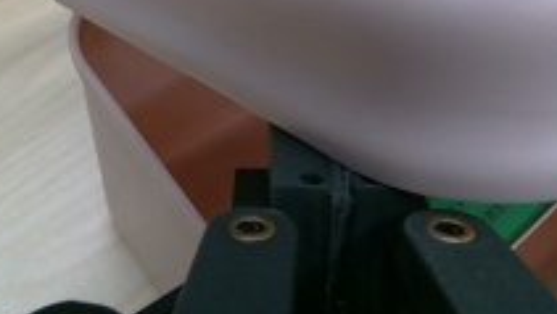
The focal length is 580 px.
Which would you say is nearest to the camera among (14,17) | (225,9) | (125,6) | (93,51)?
(225,9)

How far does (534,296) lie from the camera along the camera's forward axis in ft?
0.21

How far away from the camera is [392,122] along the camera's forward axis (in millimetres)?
80

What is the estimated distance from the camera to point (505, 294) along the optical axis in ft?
0.21

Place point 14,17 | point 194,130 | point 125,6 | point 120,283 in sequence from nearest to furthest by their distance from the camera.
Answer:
point 125,6 < point 120,283 < point 194,130 < point 14,17

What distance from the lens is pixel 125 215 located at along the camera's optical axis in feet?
0.77

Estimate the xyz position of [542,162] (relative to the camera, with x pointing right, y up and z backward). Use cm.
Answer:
(3.4, -0.1, -7.5)

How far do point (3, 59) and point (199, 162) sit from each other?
12.3cm

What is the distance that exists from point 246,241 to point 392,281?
25mm

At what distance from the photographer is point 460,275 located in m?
0.07

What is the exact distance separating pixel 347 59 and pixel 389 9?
0.034ft

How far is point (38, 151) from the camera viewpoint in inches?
11.06

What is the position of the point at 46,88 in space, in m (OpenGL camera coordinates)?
(-0.123, 0.037, -0.299)

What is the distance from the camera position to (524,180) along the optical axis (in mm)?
76

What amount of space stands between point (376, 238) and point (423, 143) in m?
0.02

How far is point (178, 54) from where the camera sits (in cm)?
12.3

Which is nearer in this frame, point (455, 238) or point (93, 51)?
point (455, 238)

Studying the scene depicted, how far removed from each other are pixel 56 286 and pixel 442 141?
0.22 m

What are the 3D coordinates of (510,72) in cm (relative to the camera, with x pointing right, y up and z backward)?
(2.9, 1.1, -7.1)

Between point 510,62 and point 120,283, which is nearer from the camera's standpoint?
point 510,62

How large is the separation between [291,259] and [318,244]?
0.056 feet

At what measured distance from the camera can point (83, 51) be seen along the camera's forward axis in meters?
0.18

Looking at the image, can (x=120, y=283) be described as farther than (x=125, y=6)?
Yes
